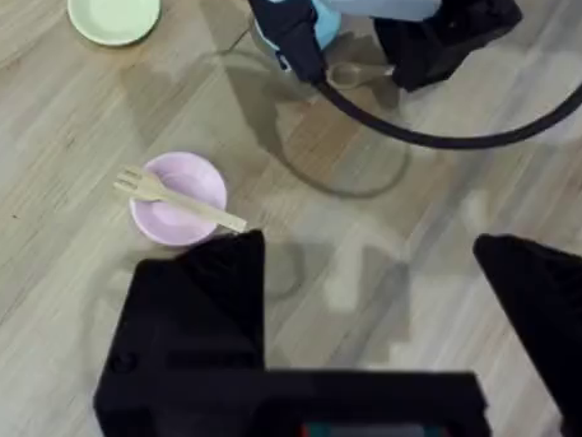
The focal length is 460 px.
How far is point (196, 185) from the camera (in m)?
0.391
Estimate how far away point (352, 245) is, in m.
0.400
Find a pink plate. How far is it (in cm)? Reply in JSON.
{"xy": [158, 218], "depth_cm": 38.7}
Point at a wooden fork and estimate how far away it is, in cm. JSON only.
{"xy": [176, 200], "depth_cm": 38.0}
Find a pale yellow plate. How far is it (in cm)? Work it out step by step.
Location: (115, 7)
Opposite edges: (68, 12), (161, 12)
Size in the image = 161 - 68 = 93 px
Physical size ≈ 8.0 cm
Distance = focal length * physical size / size in the image = 460 * 8.0 / 93 = 39.6 cm
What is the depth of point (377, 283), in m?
0.396
